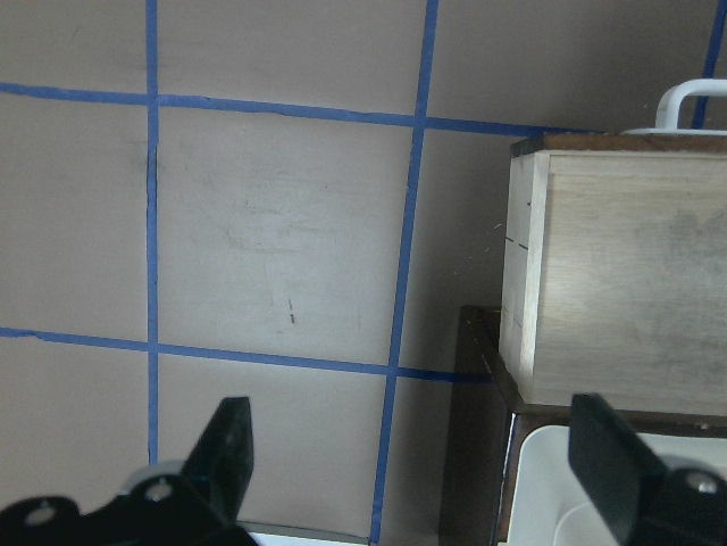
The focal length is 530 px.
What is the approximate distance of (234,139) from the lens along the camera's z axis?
48.7 cm

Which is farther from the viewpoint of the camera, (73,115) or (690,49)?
(73,115)

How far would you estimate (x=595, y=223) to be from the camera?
1.182ft

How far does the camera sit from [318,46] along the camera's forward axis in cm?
47.2

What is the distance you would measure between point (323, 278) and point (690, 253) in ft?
0.986

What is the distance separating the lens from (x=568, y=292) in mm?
367

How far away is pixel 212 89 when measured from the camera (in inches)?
18.95

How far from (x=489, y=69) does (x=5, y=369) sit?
21.80 inches

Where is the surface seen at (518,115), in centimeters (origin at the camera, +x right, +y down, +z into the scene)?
(13.7, -14.3, 47.4)

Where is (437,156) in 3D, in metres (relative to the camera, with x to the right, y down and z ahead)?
(0.065, -0.108, 0.481)

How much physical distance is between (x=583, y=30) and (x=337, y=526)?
529 mm

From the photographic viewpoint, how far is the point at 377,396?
0.521 metres

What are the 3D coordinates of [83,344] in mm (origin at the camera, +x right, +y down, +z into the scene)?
(-282, 69, 525)

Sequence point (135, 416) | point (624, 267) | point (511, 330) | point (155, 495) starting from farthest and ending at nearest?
point (135, 416), point (511, 330), point (624, 267), point (155, 495)

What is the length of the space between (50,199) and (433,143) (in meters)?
0.367

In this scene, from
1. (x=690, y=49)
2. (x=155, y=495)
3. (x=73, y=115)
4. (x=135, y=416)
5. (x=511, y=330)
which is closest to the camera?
(x=155, y=495)

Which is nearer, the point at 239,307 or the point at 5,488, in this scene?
the point at 239,307

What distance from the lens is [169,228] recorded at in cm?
50.3

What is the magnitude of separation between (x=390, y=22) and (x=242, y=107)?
0.152 m

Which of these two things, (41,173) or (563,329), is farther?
(41,173)

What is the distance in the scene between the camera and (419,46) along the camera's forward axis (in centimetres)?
46.8

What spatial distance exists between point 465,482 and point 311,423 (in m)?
0.158

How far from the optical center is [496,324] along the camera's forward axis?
0.475 m
